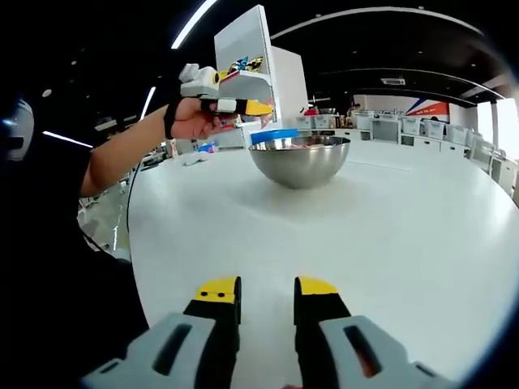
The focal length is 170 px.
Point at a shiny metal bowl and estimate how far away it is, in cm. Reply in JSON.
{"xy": [294, 168], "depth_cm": 25.9}
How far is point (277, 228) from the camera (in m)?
0.220
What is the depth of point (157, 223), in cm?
27.4
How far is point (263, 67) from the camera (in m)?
1.058
